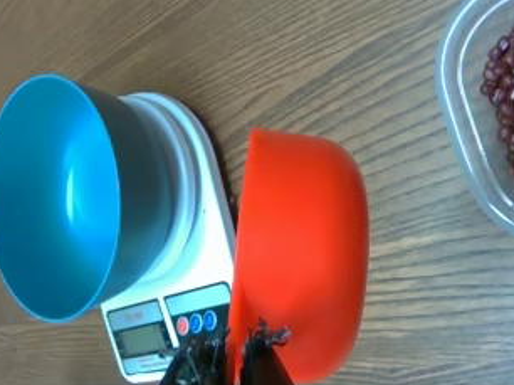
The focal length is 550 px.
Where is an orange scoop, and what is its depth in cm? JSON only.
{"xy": [309, 234], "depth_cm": 10.3}
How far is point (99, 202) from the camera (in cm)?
43.6
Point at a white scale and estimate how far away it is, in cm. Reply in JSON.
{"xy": [168, 311], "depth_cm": 41.0}
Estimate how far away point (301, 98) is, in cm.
36.1
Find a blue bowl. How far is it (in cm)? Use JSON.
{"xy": [74, 168], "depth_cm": 44.4}
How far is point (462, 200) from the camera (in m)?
0.296
